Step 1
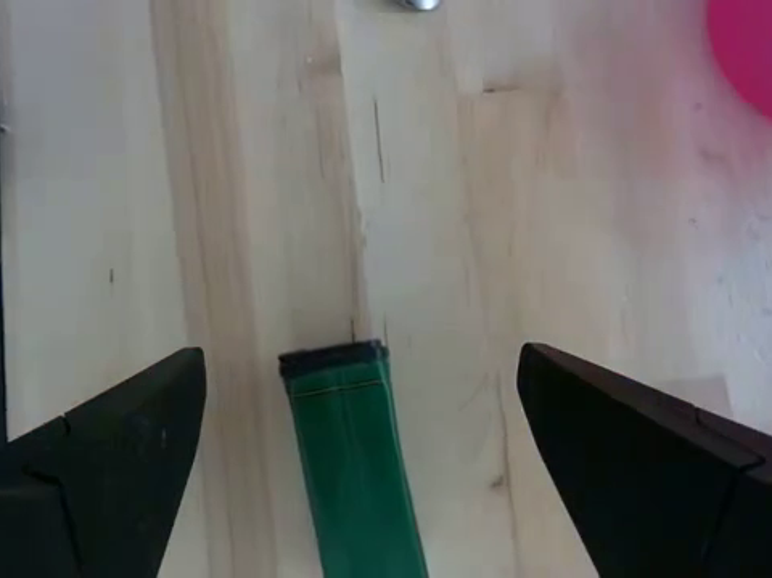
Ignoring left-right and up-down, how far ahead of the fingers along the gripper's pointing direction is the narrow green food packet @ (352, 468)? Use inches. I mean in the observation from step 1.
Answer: 0.7 inches
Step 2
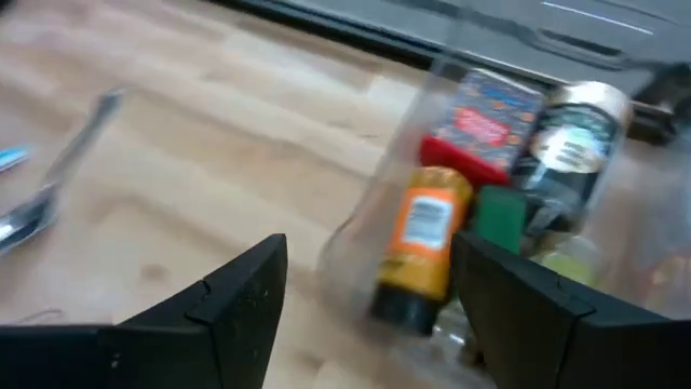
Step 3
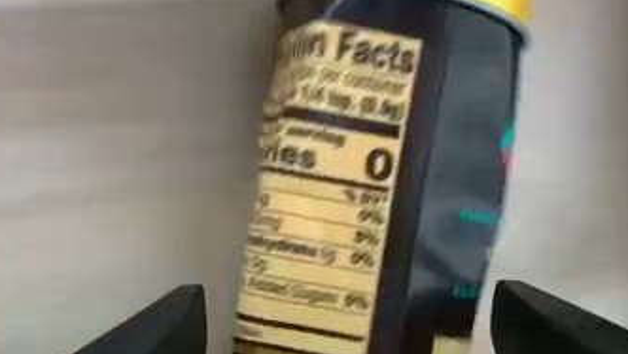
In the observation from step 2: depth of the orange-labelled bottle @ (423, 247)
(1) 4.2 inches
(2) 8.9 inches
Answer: (2) 8.9 inches
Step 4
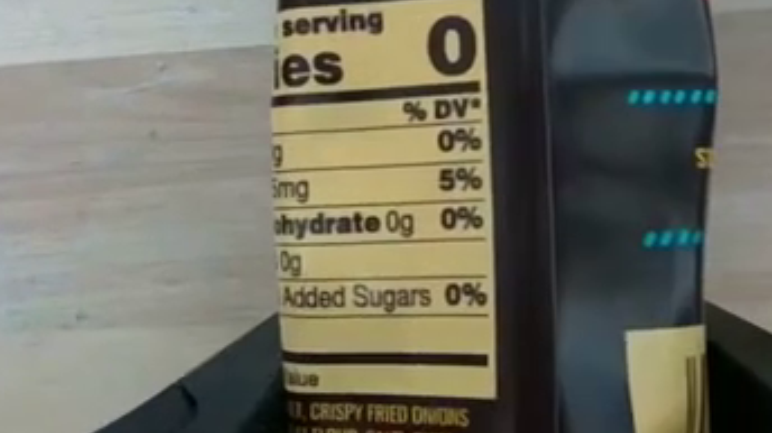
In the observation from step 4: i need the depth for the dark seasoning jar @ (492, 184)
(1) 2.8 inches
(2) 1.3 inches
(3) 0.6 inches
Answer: (1) 2.8 inches
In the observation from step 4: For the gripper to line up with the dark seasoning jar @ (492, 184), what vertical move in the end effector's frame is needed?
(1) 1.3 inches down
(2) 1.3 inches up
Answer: (2) 1.3 inches up
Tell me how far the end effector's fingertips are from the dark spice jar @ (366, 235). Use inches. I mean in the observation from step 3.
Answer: 0.8 inches
